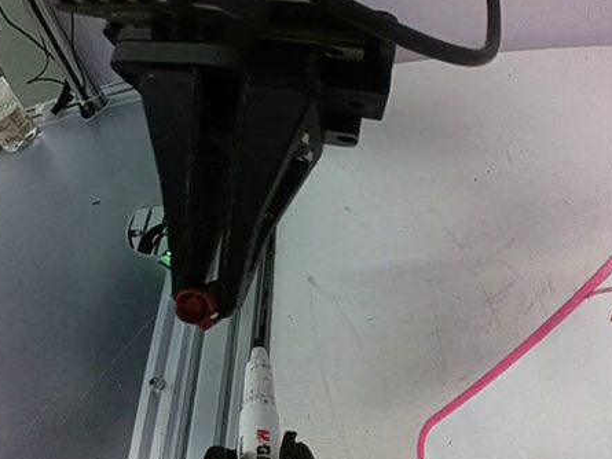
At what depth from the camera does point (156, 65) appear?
142mm

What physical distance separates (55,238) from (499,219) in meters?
0.488

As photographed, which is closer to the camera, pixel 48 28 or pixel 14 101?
pixel 48 28

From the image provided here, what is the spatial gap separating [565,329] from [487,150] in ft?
1.007

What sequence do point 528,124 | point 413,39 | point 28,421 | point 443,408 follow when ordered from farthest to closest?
1. point 528,124
2. point 28,421
3. point 443,408
4. point 413,39

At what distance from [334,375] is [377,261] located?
0.111 meters

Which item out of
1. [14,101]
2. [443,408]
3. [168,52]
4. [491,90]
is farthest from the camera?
[14,101]

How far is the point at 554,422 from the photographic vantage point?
7.93 inches

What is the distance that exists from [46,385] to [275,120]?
38.2 centimetres

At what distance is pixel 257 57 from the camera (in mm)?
139

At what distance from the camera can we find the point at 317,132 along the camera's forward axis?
0.558ft

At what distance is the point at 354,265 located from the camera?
41.8 centimetres

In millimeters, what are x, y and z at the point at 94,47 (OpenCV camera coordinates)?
(-309, -273, 620)

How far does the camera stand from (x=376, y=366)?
1.161 ft

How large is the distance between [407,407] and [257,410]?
0.823ft

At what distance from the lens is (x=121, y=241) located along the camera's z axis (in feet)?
1.594

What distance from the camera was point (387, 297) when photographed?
1.281 feet

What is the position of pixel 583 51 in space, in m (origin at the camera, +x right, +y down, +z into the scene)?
(0.398, -0.247, 0.564)

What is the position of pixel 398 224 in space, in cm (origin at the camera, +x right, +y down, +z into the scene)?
(8.6, -0.4, 43.8)

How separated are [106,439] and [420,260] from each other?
0.307 meters

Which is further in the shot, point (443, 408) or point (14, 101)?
point (14, 101)

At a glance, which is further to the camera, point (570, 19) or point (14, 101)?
point (14, 101)

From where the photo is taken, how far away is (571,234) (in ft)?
1.281
